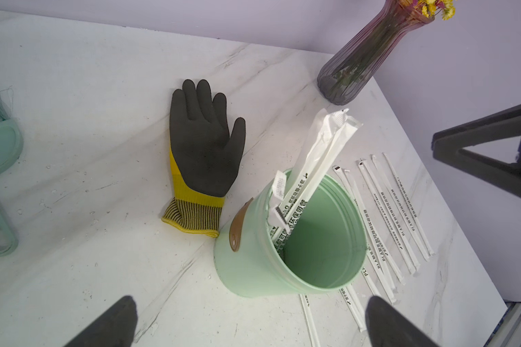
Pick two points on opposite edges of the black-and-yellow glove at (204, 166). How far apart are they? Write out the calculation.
True size ≈ 22.4 cm
Edge pixels: (199, 233), (210, 88)
Size in the image = √((210 - 199)² + (233 - 88)²) = 145 px
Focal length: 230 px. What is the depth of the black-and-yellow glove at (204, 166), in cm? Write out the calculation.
Distance from the camera = focal length × true size / size in the image = 230 × 22.4 / 145 = 35.5 cm
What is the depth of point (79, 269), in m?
0.244
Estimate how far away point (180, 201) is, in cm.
30.4
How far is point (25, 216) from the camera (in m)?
0.243
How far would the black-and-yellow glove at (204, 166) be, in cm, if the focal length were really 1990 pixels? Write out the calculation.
Distance from the camera = focal length × true size / size in the image = 1990 × 22.4 / 145 = 307.4 cm
